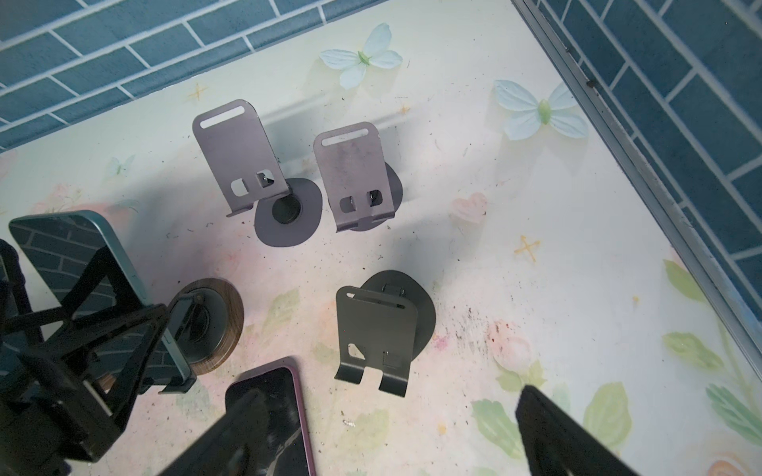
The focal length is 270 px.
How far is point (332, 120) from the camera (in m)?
0.35
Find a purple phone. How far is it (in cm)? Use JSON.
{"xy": [287, 450], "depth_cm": 23.6}
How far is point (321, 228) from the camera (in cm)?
30.5
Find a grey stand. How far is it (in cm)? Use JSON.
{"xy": [385, 313], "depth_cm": 18.7}
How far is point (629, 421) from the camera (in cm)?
21.5
